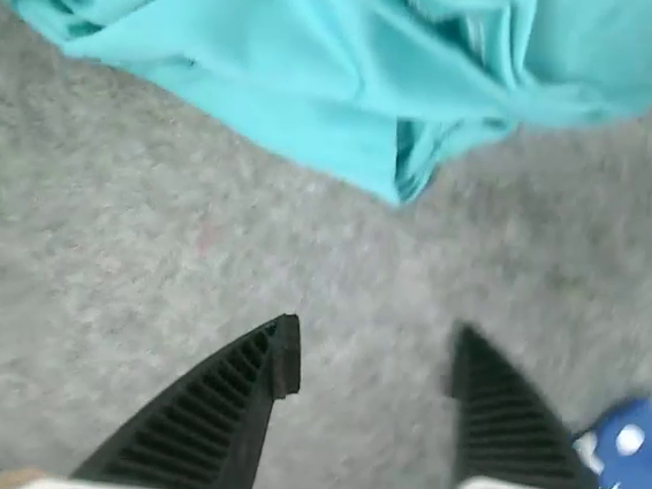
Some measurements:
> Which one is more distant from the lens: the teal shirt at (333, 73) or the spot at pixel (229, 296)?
the spot at pixel (229, 296)
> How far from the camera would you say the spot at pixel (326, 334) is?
about 23.7 centimetres
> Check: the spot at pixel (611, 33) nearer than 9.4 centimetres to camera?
no
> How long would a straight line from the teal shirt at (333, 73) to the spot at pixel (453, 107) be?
about 4.8 centimetres
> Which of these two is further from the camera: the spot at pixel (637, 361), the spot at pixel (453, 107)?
the spot at pixel (637, 361)
